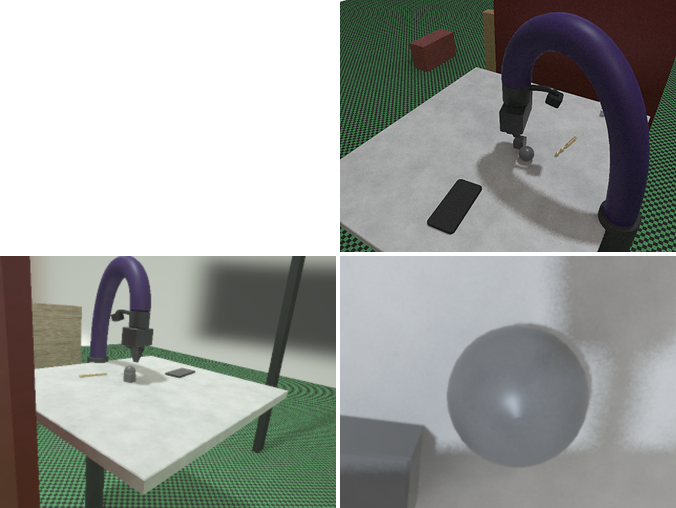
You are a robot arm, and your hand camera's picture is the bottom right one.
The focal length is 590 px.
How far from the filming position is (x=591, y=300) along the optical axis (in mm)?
194

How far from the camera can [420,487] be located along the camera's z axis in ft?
0.698

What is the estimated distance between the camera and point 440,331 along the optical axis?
19.7 centimetres

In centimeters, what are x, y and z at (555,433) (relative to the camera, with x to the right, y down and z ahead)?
(1.3, 1.4, 16.4)

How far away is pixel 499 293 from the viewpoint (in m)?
0.193

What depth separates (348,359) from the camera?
0.199 metres

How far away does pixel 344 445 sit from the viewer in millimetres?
180

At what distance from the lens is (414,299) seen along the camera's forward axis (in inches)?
7.63

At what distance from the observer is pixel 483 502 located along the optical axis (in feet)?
0.704

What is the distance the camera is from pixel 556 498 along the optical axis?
0.214 metres
